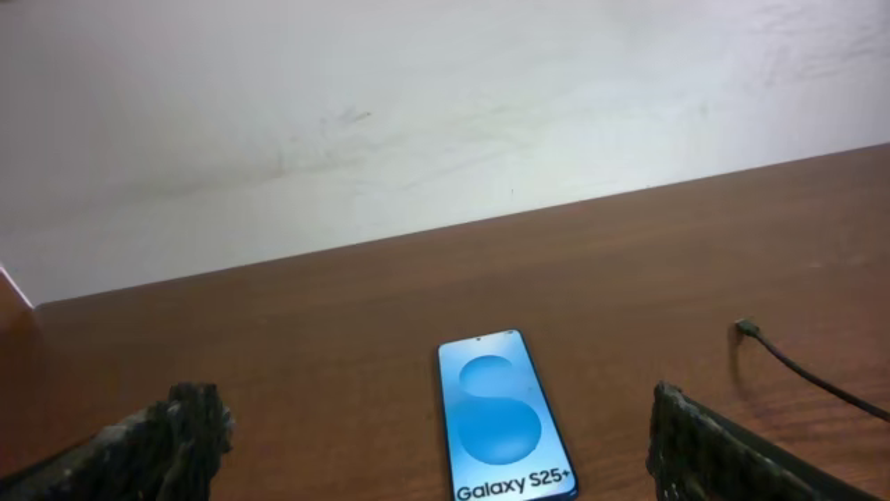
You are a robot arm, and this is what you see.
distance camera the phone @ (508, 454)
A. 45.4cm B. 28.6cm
B.
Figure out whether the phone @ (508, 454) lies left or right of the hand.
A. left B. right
B.
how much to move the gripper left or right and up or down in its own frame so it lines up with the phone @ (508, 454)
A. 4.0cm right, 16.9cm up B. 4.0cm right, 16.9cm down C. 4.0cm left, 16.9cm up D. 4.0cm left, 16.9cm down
B.
